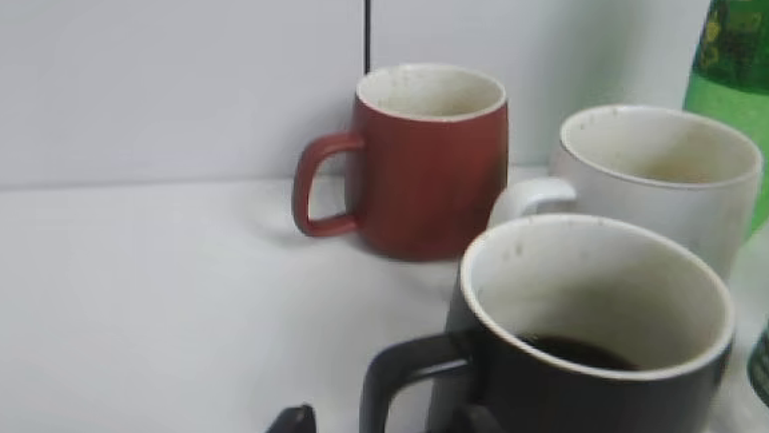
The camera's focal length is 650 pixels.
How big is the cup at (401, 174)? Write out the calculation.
Actual size ~ 11.0 cm
Opposite edges: (382, 253), (429, 65)
Size in pixels = sqrt((429 - 382)**2 + (253 - 65)**2) = 194 px
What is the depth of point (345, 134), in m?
0.333
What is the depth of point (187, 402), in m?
0.271
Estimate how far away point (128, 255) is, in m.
0.358
